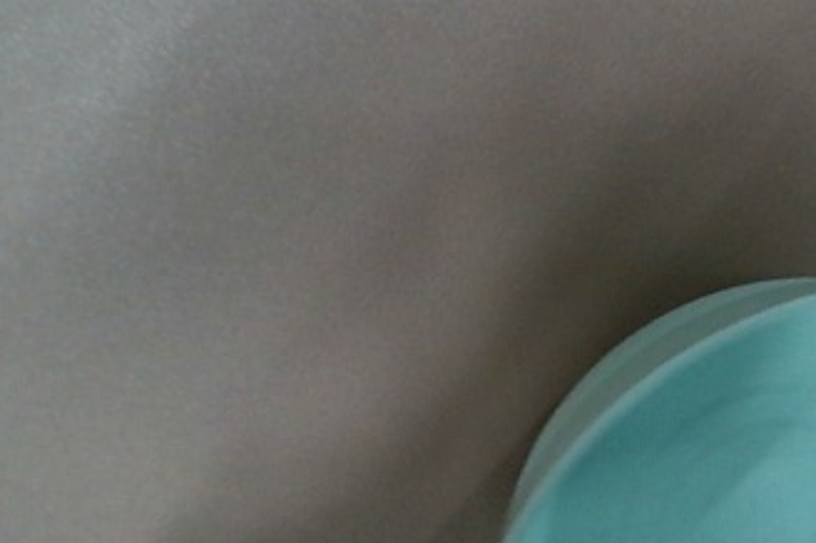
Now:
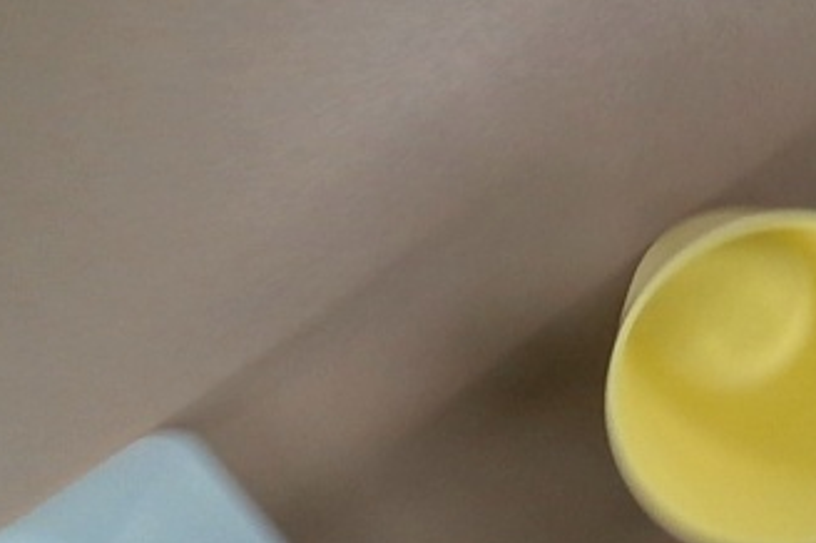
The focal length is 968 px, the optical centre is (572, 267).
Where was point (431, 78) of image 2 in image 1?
out of view
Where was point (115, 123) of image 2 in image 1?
out of view
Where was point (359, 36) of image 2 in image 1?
out of view
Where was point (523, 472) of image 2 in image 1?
out of view
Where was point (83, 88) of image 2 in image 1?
out of view
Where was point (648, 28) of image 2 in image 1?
out of view
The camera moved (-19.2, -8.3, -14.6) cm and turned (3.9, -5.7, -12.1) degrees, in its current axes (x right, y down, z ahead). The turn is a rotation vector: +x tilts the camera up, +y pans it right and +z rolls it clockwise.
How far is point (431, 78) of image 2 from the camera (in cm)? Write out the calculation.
Same point in image 1: out of view, so can't triangulate
Depth ≈ 27.2 cm
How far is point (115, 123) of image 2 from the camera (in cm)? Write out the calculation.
Same point in image 1: out of view, so can't triangulate
Depth ≈ 27.3 cm
